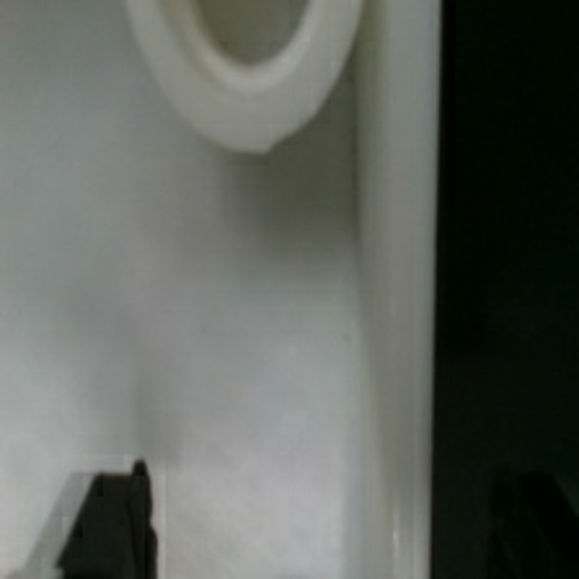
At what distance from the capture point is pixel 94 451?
8.9 centimetres

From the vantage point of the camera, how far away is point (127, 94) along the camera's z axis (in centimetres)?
8.0

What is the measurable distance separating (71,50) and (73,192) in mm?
15

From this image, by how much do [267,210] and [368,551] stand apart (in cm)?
5.4

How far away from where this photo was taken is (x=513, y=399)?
0.089 m

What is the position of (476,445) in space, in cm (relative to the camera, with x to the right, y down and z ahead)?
(4.1, 2.0, 9.1)

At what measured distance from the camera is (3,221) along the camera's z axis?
8.0 centimetres

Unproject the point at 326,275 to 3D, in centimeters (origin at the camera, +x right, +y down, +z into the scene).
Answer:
(0.7, -0.1, 8.7)

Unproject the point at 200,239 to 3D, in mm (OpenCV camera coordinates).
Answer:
(-19, -5, 84)

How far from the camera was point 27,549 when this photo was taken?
0.092 metres

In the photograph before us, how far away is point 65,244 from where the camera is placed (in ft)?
0.267

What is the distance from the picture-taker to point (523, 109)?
81mm

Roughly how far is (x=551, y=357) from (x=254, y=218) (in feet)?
0.220

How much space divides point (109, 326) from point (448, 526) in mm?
79

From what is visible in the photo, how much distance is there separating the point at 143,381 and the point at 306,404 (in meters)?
0.035

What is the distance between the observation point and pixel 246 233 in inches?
3.32

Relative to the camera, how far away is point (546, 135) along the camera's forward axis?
83mm
